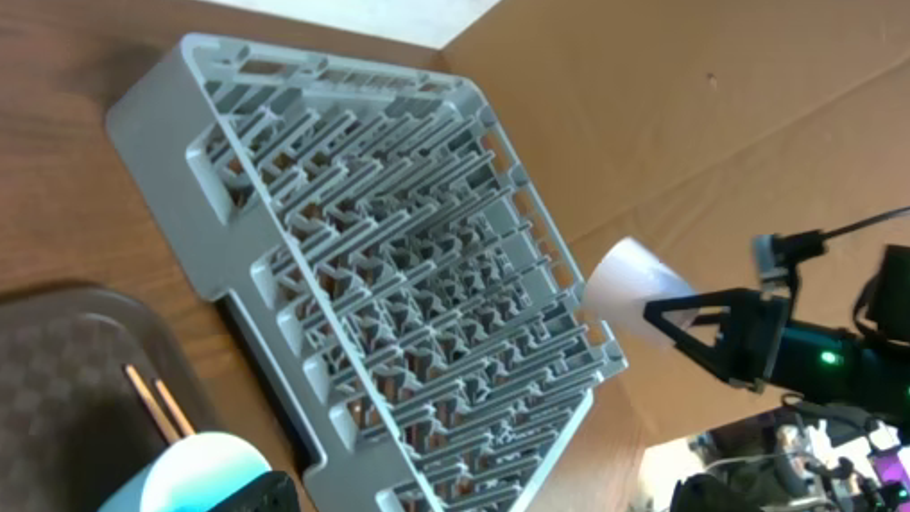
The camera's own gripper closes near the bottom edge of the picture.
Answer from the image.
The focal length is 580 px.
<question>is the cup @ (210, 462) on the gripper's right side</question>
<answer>no</answer>
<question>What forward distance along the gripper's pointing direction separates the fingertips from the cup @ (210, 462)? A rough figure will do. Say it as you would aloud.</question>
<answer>eighteen centimetres</answer>
